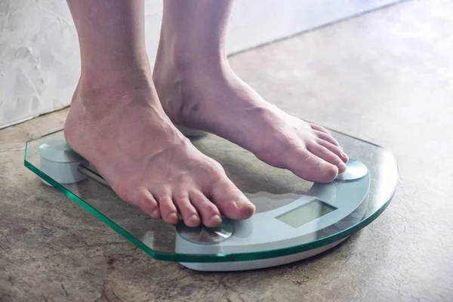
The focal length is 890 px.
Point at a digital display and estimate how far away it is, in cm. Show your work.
Pixel: (306, 213)
Edge pixels: (278, 220), (336, 208)
Apparent span = √((336 - 278)² + (220 - 208)²) = 59 px
Actual span ≈ 5.4 cm
Distance = focal length · actual span / apparent span = 890 · 5.4 / 59 = 81.5 cm
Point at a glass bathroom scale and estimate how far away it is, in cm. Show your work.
Pixel: (263, 184)
Edge pixels: (42, 184), (383, 208)
Apparent span = √((383 - 42)² + (208 - 184)²) = 342 px
Actual span ≈ 31.8 cm
Distance = focal length · actual span / apparent span = 890 · 31.8 / 342 = 82.8 cm
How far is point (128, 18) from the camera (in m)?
0.857
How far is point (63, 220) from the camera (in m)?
0.883
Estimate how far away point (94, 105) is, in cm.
89.0
